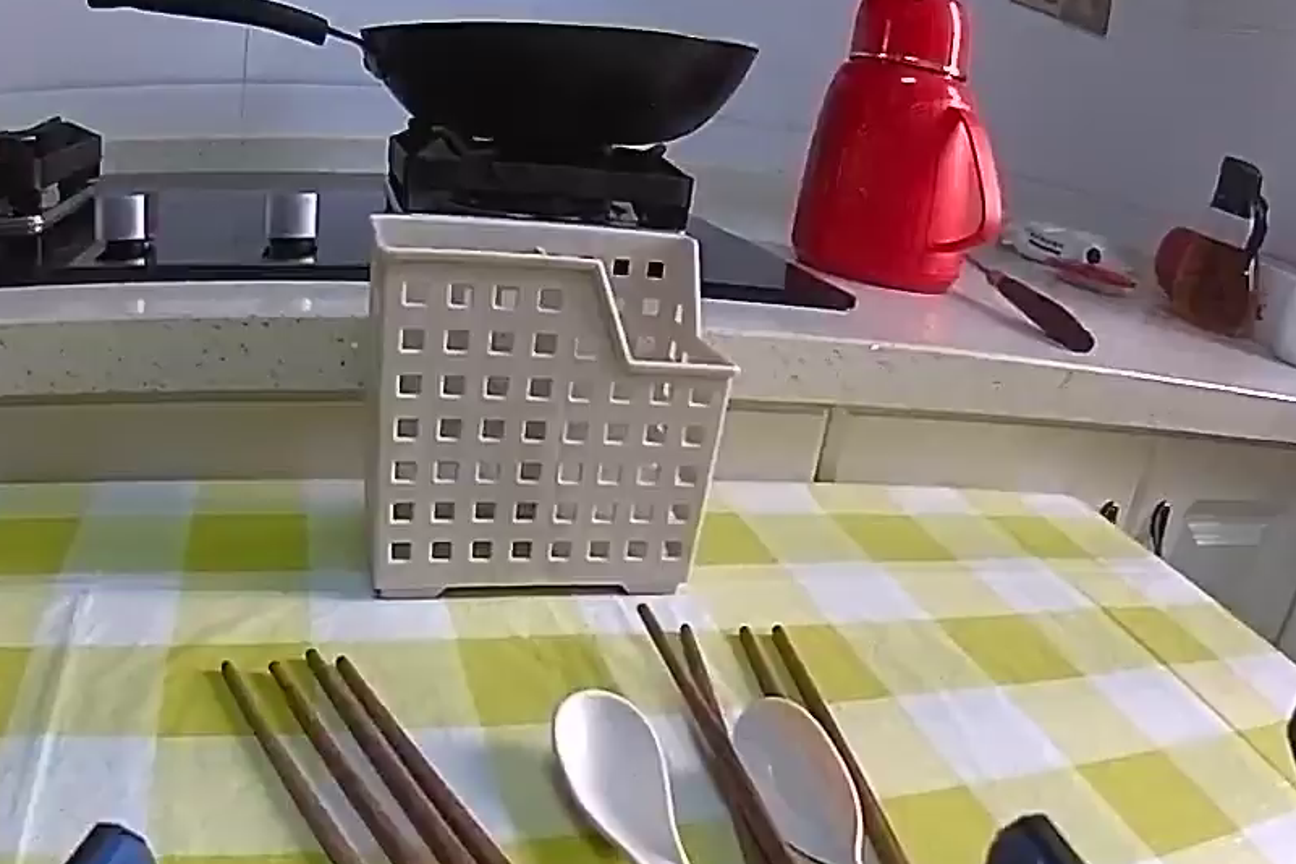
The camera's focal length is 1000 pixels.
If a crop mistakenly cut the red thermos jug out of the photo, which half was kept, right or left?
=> left
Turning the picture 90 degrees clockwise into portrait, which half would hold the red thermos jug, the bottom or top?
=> bottom
